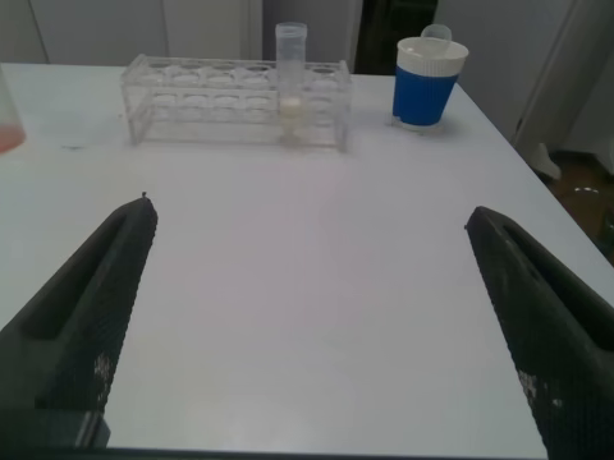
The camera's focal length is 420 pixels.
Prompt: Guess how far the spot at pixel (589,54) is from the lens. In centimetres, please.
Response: 155.9 centimetres.

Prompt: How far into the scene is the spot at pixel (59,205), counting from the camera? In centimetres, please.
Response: 35.6 centimetres.

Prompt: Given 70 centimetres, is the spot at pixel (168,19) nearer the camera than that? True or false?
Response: False.

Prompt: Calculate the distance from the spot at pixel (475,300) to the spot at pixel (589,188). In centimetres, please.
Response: 174.6 centimetres.

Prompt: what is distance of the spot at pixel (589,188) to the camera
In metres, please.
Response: 1.725 metres.

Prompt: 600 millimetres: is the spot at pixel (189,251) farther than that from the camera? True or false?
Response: False.

